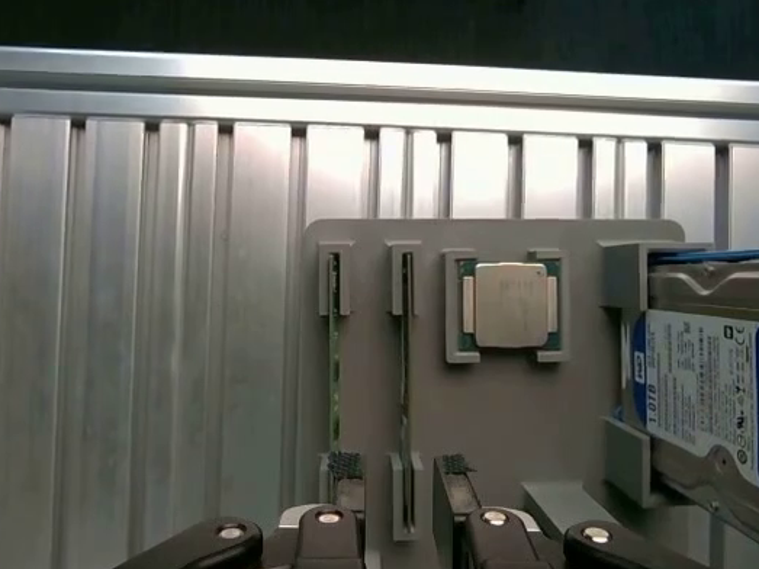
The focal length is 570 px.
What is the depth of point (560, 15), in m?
1.201
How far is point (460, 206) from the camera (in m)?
0.315
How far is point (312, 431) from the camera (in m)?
0.303
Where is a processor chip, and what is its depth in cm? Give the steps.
Location: (510, 292)
Opposite edges: (510, 263), (510, 347)
Apparent size = 347 - 263 = 84 px
Real size ≈ 4.3 cm
Distance = focal length * real size / apparent size = 570 * 4.3 / 84 = 29.2 cm
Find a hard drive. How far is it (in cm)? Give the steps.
Location: (732, 354)
Opposite edges: (730, 263), (730, 523)
Apparent size = 523 - 263 = 260 px
Real size ≈ 10.0 cm
Distance = focal length * real size / apparent size = 570 * 10.0 / 260 = 21.9 cm
